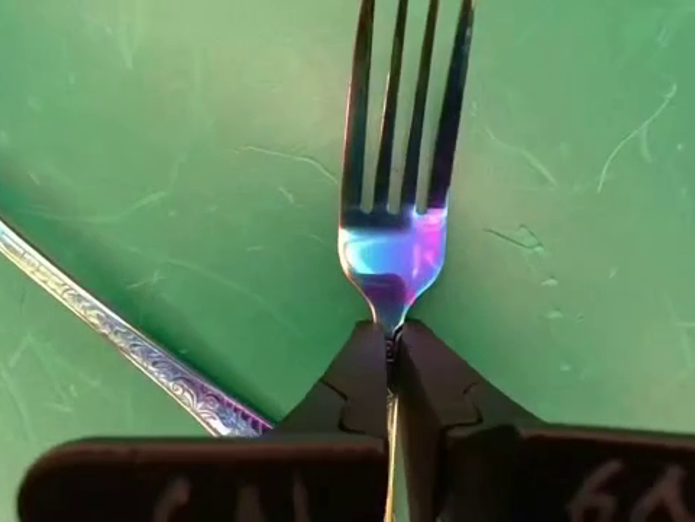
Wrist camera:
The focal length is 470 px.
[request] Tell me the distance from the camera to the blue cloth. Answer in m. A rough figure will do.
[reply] blue cloth not visible
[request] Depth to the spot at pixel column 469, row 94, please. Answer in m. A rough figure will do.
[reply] roughly 0.11 metres
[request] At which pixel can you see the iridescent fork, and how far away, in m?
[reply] column 41, row 276, 0.12 metres
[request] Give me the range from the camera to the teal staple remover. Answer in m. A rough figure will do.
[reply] no teal staple remover in view
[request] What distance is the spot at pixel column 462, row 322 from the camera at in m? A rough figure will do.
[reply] roughly 0.12 metres
